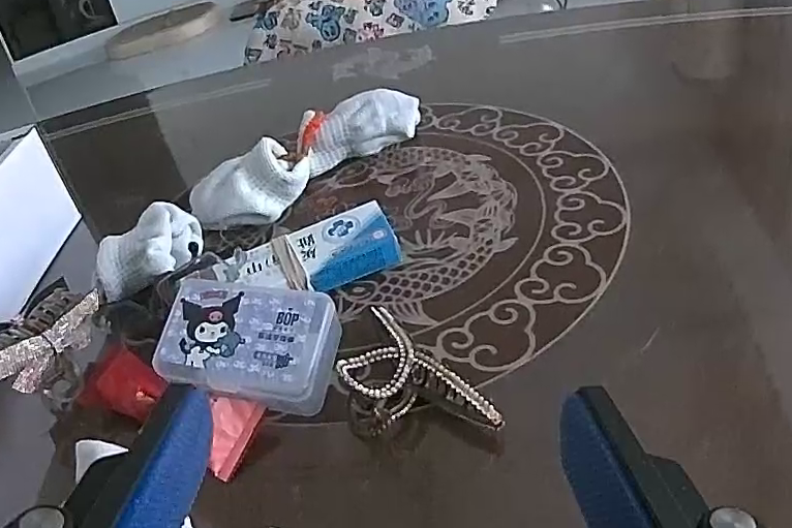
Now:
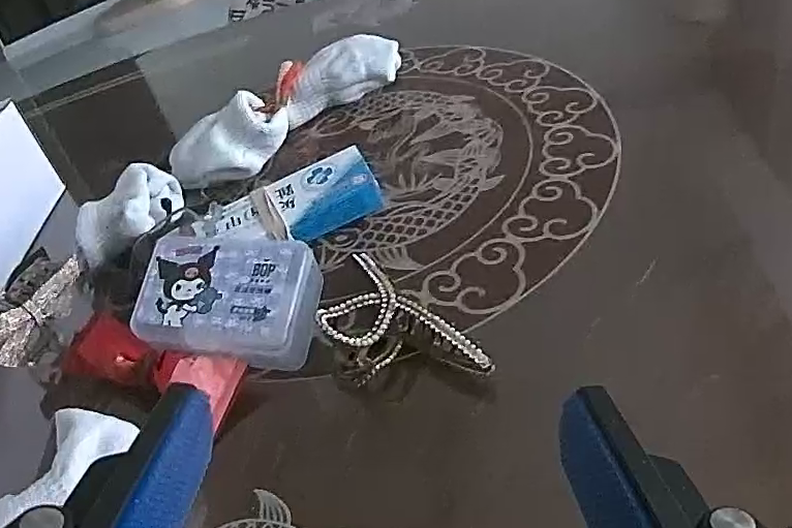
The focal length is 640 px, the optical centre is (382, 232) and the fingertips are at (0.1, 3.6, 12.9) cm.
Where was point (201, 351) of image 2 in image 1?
[221, 393]
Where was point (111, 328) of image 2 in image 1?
[130, 363]
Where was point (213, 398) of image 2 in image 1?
[231, 438]
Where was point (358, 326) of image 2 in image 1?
[374, 377]
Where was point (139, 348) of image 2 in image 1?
[159, 386]
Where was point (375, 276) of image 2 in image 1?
[394, 330]
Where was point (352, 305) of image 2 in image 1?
[371, 357]
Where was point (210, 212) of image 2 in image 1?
[233, 256]
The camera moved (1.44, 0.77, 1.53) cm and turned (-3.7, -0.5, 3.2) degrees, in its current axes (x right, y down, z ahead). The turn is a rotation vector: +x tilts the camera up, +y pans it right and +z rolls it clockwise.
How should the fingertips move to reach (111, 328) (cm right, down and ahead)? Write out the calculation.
In image 1: (130, 363)
Lens distortion: too large to triangulate
Estimated depth ≈ 33.8 cm
Right of the camera ≈ -15.4 cm
Down from the camera ≈ 5.4 cm
Offset = (right, down, depth) − fingertips = (-15.4, 5.4, 33.8) − (0.1, 3.6, 12.9) = (-15.5, 1.8, 20.9) cm
Would the fingertips close on that exact spot? no
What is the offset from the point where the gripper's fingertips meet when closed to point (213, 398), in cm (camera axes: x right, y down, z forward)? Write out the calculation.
In image 1: (231, 438)
Lens distortion: small
Corrected for the turn = (231, 438) rotated by (3.7, 0.5, -3.2) degrees = (250, 401)
Parallax in x = 250 − 213 = 37 px
Pixels from centre = 250 − 382 = -132 px
Depth = (focal length × move right − pixels from centre × move ahead) / parallax = (640 × 1.44 − (-132) × 1.53) / 37 = (921.6 − (-201.96)) / 37 = 1123.56 / 37 = 30.4 cm
Right of the camera ≈ -8.4 cm
Down from the camera ≈ 8.2 cm
Offset = (right, down, depth) − fingertips = (-8.4, 8.2, 30.4) − (0.1, 3.6, 12.9) = (-8.5, 4.6, 17.5) cm
Would the fingertips close on that exact spot? no
